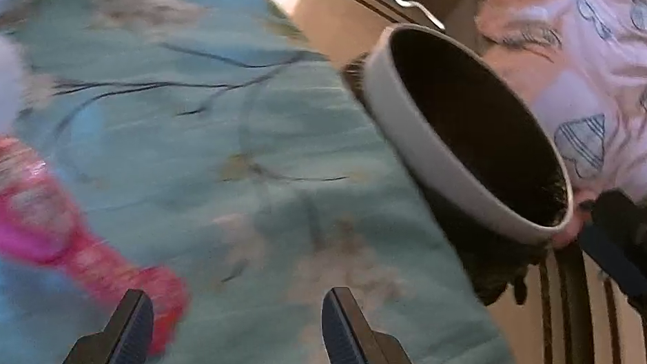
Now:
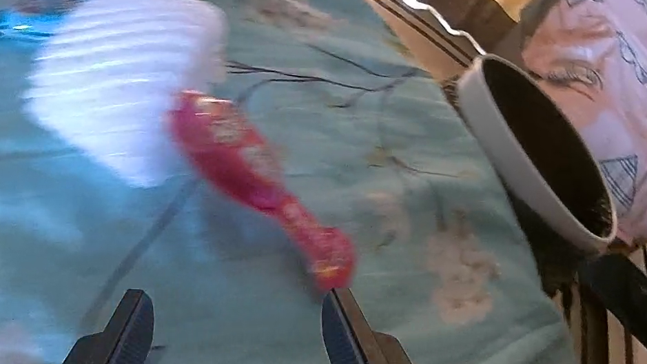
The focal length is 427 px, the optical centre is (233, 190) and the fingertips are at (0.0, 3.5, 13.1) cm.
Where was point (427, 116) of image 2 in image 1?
[310, 107]
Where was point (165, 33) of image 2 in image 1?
out of view
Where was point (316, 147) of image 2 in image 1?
[149, 169]
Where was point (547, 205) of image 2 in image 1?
[470, 197]
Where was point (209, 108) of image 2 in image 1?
out of view
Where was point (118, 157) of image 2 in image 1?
out of view
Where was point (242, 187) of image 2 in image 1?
[12, 241]
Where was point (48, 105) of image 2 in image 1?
out of view
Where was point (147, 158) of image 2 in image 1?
out of view
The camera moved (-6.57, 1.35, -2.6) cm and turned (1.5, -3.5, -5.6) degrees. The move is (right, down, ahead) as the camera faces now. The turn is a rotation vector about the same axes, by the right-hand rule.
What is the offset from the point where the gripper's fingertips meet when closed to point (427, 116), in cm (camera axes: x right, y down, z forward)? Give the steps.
Match in image 1: (310, 107)
Lens distortion: too large to triangulate
Depth by eye ≈ 25.6 cm
Right of the camera ≈ 12.7 cm
Down from the camera ≈ -4.8 cm
Offset = (right, down, depth) - fingertips = (12.7, -4.8, 25.6) - (0.0, 3.5, 13.1) = (12.7, -8.3, 12.5) cm
Would the fingertips close on that exact spot? no
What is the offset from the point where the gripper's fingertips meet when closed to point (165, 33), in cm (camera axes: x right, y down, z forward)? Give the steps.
Match in image 1: out of view, so can't triangulate
Depth by eye ≈ 13.6 cm
Right of the camera ≈ -2.3 cm
Down from the camera ≈ -5.3 cm
Offset = (right, down, depth) - fingertips = (-2.3, -5.3, 13.6) - (0.0, 3.5, 13.1) = (-2.3, -8.8, 0.5) cm
Would the fingertips close on that exact spot? no
